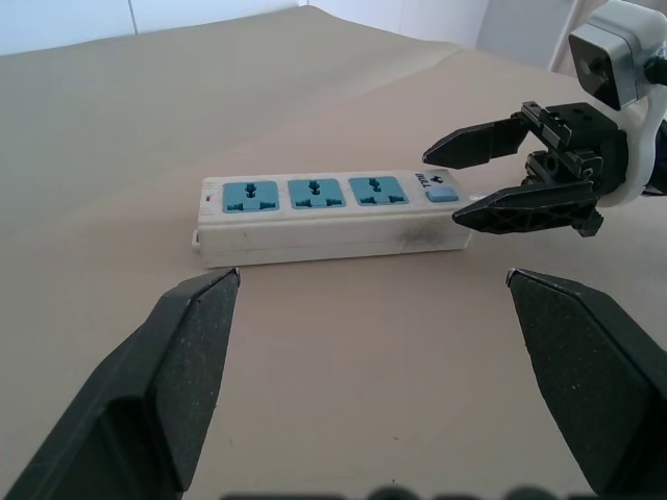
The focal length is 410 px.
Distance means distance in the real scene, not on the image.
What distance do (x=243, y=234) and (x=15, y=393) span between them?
0.448 feet

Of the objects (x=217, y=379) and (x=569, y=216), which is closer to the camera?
(x=217, y=379)

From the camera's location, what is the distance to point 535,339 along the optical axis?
0.091 metres

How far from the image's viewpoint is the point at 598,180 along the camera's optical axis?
24.5 cm

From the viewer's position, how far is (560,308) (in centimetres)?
8.1

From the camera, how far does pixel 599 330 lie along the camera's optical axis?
69 mm

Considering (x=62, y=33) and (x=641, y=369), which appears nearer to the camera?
(x=641, y=369)

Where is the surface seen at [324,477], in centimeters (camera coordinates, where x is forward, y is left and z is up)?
(17.3, 0.5, -9.6)

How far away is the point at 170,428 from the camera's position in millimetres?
63

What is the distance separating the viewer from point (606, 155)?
241 mm

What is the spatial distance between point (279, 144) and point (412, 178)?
0.164 metres

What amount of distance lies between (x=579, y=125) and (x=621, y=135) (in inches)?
0.92

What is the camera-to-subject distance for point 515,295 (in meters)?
0.101

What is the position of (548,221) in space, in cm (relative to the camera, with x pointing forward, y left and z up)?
(24.1, -12.5, 1.7)

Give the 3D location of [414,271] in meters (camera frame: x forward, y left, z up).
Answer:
(0.277, -0.053, -0.014)

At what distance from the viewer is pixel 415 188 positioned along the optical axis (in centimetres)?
28.1

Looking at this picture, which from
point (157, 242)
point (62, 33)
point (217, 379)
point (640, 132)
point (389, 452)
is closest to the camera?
point (217, 379)

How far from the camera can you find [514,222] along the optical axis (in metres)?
0.242

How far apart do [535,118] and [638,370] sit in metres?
0.255

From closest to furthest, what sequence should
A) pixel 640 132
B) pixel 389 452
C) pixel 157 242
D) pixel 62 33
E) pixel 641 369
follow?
pixel 641 369
pixel 389 452
pixel 640 132
pixel 157 242
pixel 62 33

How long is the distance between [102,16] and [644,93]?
0.699 m

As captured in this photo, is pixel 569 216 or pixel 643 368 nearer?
pixel 643 368

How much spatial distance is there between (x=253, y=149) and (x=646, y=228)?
344mm
